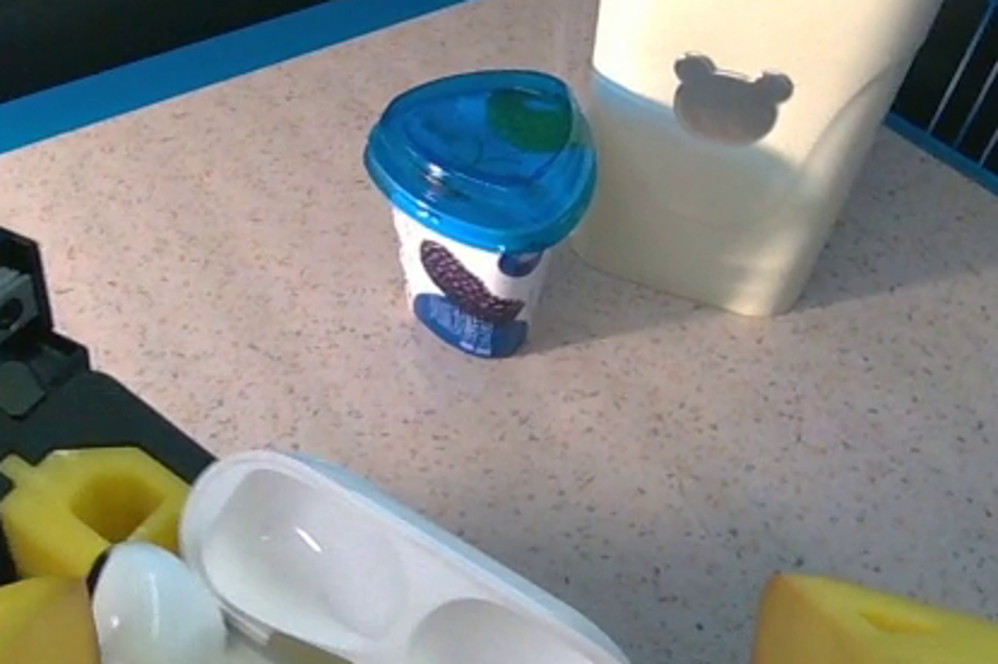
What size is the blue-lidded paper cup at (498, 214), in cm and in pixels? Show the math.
True size ≈ 11.2 cm
Edges: (453, 76), (532, 316)
Size in the image = √((532 − 453)² + (316 − 76)²) = 253 px
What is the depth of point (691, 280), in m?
0.463
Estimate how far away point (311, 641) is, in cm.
10.9
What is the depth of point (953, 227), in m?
0.510
